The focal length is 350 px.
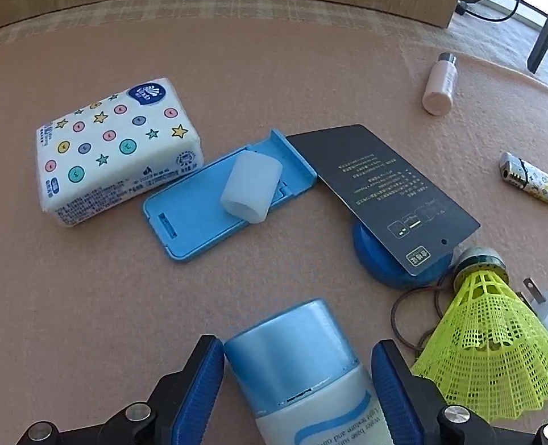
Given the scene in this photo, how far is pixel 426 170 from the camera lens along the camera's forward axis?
0.741 ft

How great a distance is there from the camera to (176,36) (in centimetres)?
27.0

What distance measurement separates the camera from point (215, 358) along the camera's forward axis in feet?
0.368

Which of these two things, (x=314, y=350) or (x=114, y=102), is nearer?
(x=314, y=350)

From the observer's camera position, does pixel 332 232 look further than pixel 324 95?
No

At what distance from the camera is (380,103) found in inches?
9.86

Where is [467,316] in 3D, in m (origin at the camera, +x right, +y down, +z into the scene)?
(0.084, 0.040, 0.132)

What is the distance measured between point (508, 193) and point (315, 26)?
22.2 cm

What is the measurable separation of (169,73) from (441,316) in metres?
0.248

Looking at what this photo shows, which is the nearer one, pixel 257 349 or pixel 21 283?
pixel 257 349

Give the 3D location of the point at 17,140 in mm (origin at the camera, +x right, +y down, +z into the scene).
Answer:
(-194, -65, 210)

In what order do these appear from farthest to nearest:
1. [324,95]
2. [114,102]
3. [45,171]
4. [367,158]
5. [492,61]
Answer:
[492,61] > [324,95] > [367,158] > [114,102] > [45,171]

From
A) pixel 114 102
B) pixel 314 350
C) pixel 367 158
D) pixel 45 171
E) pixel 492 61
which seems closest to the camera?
pixel 314 350

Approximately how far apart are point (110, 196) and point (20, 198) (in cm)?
8.4

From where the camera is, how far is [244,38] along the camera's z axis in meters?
0.273

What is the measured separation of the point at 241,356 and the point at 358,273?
0.304 feet

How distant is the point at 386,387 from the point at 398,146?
179mm

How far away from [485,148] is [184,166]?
230 mm

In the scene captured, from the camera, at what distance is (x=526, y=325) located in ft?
0.384

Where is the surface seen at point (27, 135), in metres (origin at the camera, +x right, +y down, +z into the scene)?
(-0.187, -0.069, 0.212)

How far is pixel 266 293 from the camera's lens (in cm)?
17.7

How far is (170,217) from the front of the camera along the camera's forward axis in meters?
0.180

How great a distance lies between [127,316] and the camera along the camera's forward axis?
0.165m
